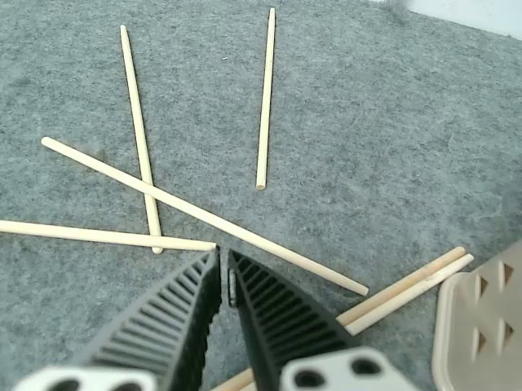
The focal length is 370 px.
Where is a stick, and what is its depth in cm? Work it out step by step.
Pixel: (127, 179)
Opposite edges: (41, 139), (366, 292)
Apparent size = √((366 - 41)² + (292 - 139)²) = 359 px
True size ≈ 20.2 cm
Distance from the camera = focal length · true size / apparent size = 370 · 20.2 / 359 = 20.8 cm
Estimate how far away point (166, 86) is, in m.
0.253
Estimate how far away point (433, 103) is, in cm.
28.1
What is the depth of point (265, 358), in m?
0.081
